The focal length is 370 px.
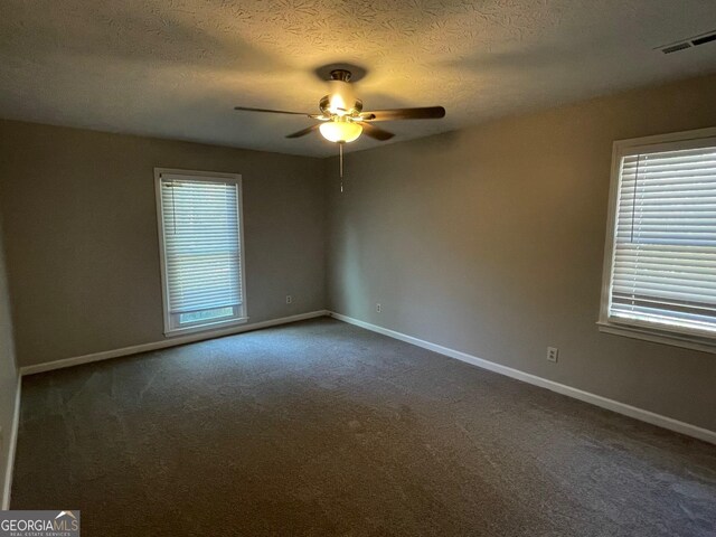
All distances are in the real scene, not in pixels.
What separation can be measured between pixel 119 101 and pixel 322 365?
2901 mm

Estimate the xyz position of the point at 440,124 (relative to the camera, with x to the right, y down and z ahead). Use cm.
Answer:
(80, -139, 359)

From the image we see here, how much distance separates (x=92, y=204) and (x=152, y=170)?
2.27ft

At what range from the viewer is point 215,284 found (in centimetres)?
472

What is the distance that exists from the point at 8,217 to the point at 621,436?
210 inches

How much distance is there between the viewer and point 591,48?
6.64 feet

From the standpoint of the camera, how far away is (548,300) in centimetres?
322

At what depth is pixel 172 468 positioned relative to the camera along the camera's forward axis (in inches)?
88.9

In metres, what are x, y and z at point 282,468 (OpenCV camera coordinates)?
(-0.46, 1.22, 2.26)

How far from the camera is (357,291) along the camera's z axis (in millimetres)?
5246

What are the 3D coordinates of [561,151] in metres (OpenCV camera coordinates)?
(1.67, -0.96, 3.04)

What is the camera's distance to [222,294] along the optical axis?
15.7ft

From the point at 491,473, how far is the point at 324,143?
3.78m

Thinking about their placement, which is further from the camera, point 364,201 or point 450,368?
point 364,201

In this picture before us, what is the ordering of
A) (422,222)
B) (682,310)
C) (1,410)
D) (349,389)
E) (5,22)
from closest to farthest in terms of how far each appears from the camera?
1. (5,22)
2. (1,410)
3. (682,310)
4. (349,389)
5. (422,222)

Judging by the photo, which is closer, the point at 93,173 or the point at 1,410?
the point at 1,410

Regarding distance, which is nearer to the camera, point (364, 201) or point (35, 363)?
point (35, 363)

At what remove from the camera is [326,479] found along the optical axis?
85.0 inches

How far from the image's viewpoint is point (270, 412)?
9.57 ft

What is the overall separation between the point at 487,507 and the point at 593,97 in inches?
115

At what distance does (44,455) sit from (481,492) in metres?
2.70

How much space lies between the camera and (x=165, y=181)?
4.20 metres

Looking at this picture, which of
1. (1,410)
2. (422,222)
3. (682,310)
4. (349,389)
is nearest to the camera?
(1,410)
